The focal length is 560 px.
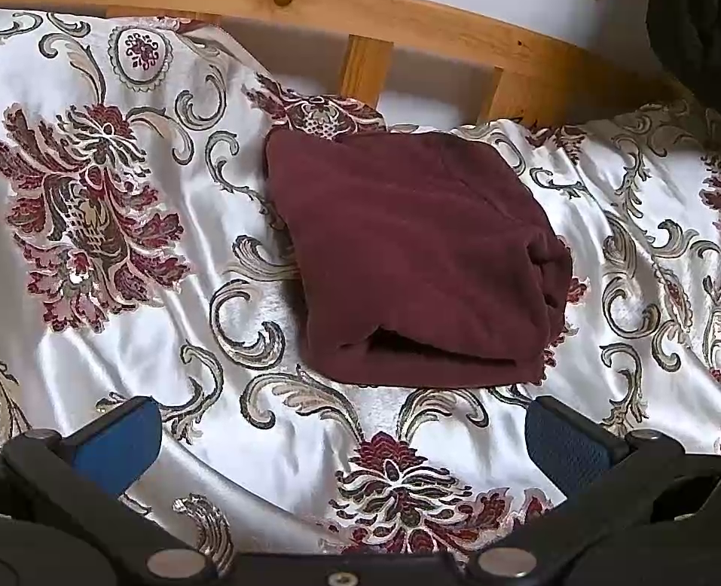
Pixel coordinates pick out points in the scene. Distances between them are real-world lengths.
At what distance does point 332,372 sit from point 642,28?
2.397 ft

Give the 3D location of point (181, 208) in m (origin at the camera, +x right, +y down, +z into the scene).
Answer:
(-0.135, -0.063, 0.408)

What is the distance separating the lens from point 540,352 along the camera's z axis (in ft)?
1.249

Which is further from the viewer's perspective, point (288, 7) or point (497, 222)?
point (288, 7)

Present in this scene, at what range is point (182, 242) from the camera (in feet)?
1.256

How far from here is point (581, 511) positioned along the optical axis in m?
0.072

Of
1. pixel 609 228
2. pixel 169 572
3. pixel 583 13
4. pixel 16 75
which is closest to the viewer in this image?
pixel 169 572

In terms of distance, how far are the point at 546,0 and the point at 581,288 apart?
16.99 inches

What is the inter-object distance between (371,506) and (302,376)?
91mm

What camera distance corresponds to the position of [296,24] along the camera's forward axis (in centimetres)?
53.4

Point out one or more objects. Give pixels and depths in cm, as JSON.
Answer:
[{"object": "folded maroon garment", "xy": [413, 259], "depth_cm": 35.4}]

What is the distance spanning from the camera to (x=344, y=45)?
1.885ft

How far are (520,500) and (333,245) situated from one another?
19.3cm

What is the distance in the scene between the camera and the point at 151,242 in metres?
0.369

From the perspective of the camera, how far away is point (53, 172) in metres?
0.314

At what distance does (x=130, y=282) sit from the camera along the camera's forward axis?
0.338 meters

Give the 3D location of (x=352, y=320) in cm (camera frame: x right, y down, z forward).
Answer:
(-0.4, 1.5, 31.6)

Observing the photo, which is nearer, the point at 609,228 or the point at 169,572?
the point at 169,572
